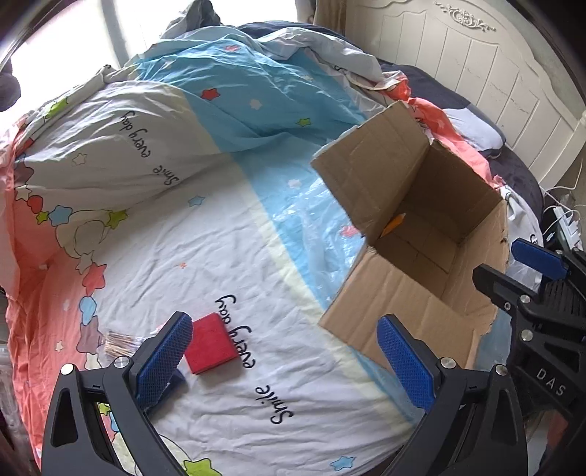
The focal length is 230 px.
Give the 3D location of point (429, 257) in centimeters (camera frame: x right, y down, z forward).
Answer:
(25.8, 1.3, 34.5)

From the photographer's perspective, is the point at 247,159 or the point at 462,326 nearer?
the point at 462,326

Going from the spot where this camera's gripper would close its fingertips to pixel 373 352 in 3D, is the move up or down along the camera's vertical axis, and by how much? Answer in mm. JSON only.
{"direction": "down", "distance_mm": 38}

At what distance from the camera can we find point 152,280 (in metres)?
0.349

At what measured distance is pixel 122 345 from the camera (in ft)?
0.932

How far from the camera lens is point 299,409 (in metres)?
0.255

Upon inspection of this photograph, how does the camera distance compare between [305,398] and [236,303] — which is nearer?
[305,398]

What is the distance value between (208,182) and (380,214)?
368mm

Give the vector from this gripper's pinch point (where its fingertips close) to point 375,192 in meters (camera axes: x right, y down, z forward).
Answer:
(0.090, -0.092, 0.073)

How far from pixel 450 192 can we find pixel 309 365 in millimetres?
365

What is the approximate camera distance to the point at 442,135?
49.6cm

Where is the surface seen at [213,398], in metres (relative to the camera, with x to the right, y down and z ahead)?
(-0.102, 0.212, 0.262)

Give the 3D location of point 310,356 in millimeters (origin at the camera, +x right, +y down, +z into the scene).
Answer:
(36, 149, 291)

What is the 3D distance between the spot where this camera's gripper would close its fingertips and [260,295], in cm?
21.1

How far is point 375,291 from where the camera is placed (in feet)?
0.543

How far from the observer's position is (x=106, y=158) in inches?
12.24

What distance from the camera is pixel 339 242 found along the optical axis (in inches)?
14.71

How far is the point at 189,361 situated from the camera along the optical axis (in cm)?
25.9

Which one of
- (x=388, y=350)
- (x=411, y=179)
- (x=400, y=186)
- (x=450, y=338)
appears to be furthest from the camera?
(x=411, y=179)

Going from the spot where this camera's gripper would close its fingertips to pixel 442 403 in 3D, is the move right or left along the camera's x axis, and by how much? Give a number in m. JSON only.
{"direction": "right", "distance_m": 0.050}

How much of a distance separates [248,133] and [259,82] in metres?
0.117

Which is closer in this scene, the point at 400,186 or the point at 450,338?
the point at 450,338

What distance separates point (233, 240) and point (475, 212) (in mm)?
435

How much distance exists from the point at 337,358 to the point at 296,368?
0.197 feet

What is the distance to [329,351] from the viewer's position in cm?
29.3

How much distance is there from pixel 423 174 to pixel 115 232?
63.0cm

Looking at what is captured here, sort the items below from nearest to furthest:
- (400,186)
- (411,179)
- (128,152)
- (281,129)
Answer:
(400,186) < (411,179) < (128,152) < (281,129)
